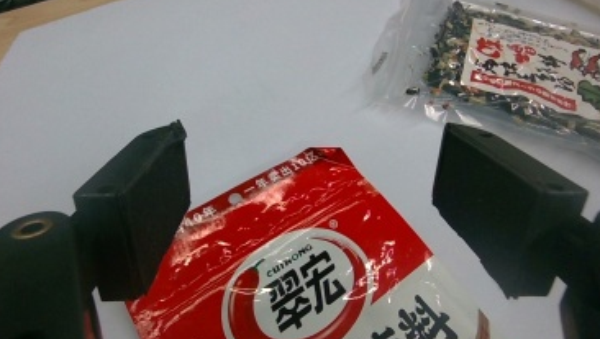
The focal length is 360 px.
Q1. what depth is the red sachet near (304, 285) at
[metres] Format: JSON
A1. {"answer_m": 0.194}

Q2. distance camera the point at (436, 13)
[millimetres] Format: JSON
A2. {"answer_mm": 338}

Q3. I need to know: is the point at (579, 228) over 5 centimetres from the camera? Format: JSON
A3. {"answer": true}

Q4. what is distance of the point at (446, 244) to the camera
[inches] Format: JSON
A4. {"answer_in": 8.6}

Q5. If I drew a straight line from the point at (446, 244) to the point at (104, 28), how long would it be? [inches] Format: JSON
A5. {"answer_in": 13.2}

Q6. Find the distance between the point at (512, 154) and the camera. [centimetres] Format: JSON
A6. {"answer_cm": 8.8}

